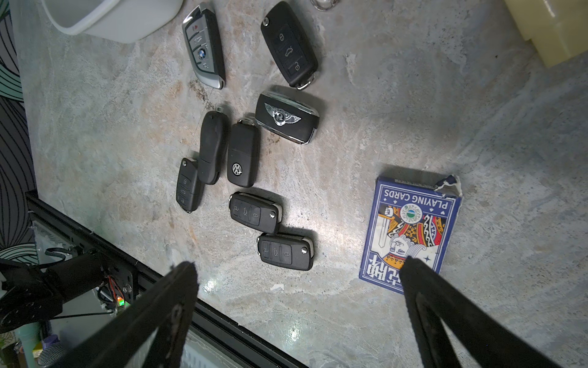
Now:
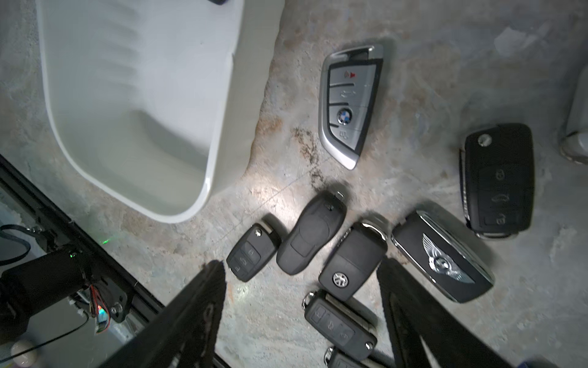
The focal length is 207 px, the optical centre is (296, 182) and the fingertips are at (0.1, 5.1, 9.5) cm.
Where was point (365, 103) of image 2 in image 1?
[208, 39]
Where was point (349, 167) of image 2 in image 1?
[218, 87]
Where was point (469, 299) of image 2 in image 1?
[310, 136]
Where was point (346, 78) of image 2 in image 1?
[194, 30]
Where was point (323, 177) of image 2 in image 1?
[213, 106]
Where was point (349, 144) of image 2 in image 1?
[210, 70]
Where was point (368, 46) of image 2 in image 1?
[198, 5]
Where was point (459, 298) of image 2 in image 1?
[303, 138]
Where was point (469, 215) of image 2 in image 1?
[284, 76]
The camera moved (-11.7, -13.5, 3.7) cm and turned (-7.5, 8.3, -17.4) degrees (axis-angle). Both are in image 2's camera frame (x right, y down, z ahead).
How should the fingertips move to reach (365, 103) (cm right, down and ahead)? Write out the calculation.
Same point in image 1: (208, 39)
Lens distortion: small
Without the rotation = (208, 39) rotated by (7.5, -8.3, 17.4) degrees = (219, -46)
Parallax in y = -46 − 103 = -149 px
Pixels from centre = -46 − 182 = -228 px
Depth = (focal length × move down − pixels from centre × move ahead) / parallax = (207 × (-13.5) − (-228) × 3.7) / (-149) = (-2794.5 − (-843.6)) / (-149) = -1950.9 / (-149) = 13.1 cm
Right of the camera ≈ 4.4 cm
Down from the camera ≈ -4.7 cm
Offset = (right, down, depth) − fingertips = (4.4, -4.7, 13.1) − (0.1, 5.1, 9.5) = (4.3, -9.8, 3.6) cm
Would the fingertips close on that exact spot? no
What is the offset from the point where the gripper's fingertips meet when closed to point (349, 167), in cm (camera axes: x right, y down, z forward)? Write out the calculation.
Same point in image 1: (218, 87)
Lens distortion: small
Without the rotation = (218, 87) rotated by (7.5, -8.3, 17.4) degrees = (216, 18)
Parallax in y = 18 − 167 = -149 px
Pixels from centre = 18 − 182 = -164 px
Depth = (focal length × move down − pixels from centre × move ahead) / parallax = (207 × (-13.5) − (-164) × 3.7) / (-149) = (-2794.5 − (-606.8)) / (-149) = -2187.7 / (-149) = 14.7 cm
Right of the camera = (x − centre x) × depth / focal length = (349 − 296) × 14.7 / 207 = 3.8 cm
Down from the camera = (y − centre y) × depth / focal length = (167 − 182) × 14.7 / 207 = -1.1 cm
Offset = (right, down, depth) − fingertips = (3.8, -1.1, 14.7) − (0.1, 5.1, 9.5) = (3.7, -6.2, 5.2) cm
Would the fingertips close on that exact spot? no
